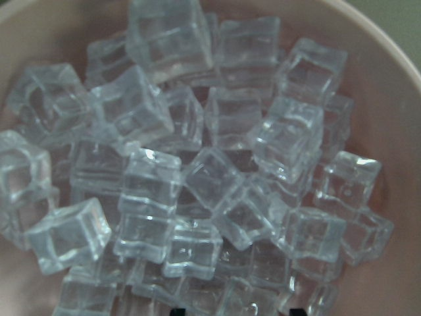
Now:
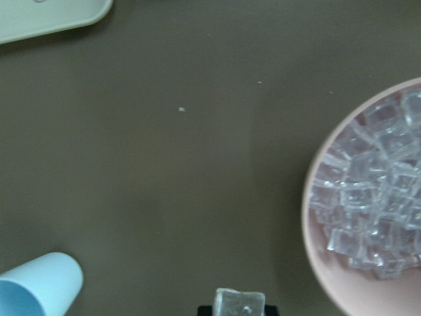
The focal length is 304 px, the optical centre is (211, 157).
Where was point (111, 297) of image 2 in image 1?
out of view
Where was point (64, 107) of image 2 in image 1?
out of view
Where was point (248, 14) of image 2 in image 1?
out of view
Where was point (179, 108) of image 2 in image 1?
out of view
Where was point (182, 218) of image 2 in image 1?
out of view
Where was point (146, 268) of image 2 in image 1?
out of view
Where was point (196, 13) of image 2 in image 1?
out of view
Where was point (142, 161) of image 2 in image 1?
out of view
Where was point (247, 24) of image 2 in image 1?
out of view
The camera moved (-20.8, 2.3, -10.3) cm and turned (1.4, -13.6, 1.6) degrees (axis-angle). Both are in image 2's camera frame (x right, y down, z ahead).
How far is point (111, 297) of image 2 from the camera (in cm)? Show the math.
Same point in image 1: out of view, so can't triangulate
Depth ≈ 36.6 cm
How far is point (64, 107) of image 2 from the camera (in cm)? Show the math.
Same point in image 1: out of view, so can't triangulate
Depth ≈ 34.7 cm
